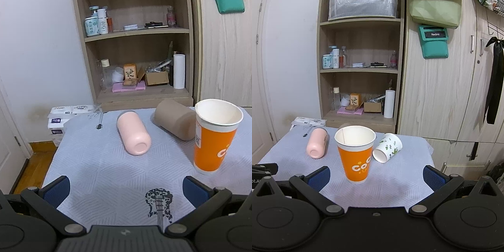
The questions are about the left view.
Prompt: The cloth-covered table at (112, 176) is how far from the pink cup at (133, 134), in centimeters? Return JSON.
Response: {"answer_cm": 10.0}

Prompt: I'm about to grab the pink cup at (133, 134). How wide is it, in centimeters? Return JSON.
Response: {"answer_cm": 6.1}

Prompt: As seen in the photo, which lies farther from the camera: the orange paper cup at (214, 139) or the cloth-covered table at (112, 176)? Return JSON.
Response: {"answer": "cloth-covered table"}

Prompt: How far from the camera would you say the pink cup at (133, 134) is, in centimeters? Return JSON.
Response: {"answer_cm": 37.7}

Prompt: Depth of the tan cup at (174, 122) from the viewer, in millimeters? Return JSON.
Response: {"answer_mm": 405}

